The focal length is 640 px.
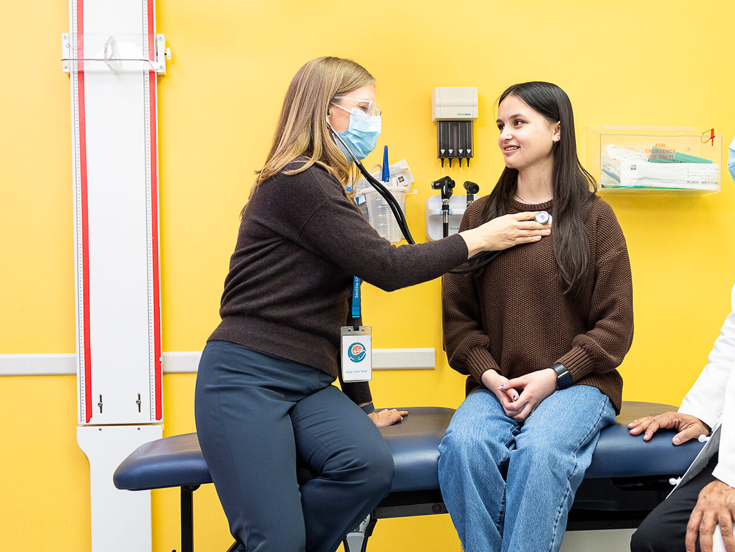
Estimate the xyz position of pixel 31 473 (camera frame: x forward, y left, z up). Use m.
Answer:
(2.35, 1.25, -0.73)

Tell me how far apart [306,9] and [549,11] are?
931 millimetres

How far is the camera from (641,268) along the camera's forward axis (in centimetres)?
251

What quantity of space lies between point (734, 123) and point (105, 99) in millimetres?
2401

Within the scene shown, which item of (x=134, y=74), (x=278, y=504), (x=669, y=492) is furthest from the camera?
(x=134, y=74)

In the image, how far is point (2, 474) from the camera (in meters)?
2.35

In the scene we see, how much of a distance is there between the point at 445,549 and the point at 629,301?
1.28m

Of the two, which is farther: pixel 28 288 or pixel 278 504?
pixel 28 288

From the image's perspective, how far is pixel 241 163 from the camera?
7.84 feet

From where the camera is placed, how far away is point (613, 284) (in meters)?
1.76

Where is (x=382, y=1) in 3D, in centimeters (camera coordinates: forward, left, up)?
(242, -5, 103)

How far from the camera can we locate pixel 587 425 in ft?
5.17

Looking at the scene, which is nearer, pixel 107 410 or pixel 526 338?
pixel 526 338

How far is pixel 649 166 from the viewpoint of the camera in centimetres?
238

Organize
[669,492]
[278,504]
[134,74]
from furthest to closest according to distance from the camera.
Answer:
[134,74] → [669,492] → [278,504]

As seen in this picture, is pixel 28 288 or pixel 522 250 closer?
pixel 522 250

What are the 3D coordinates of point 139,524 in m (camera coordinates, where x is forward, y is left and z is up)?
(2.33, 0.84, -0.91)

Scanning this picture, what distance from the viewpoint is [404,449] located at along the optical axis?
1620mm

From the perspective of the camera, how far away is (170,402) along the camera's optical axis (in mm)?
2384

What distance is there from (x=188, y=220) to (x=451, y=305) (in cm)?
106

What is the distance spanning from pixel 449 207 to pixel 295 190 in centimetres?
100

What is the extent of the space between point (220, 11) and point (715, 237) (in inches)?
82.5

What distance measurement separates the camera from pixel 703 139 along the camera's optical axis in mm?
2524
